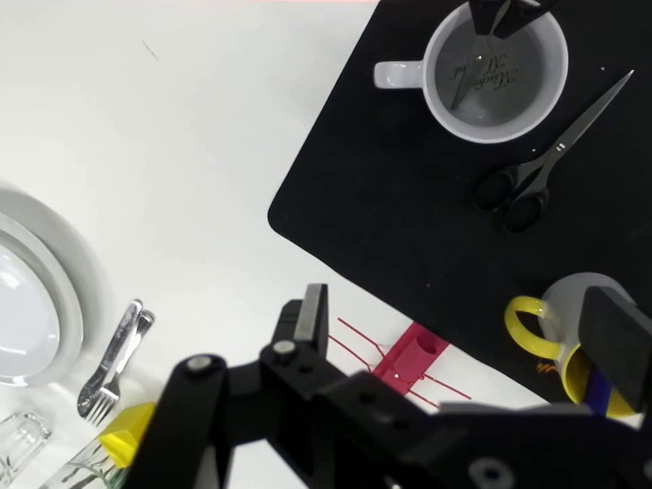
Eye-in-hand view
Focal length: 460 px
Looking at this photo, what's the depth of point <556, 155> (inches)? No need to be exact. 15 in
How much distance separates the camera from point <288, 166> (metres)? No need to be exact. 0.44 m
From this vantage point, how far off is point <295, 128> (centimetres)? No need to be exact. 43 cm
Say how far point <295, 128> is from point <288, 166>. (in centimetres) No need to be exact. 4 cm
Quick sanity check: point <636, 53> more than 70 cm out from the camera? no
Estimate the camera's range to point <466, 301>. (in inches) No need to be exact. 17 in
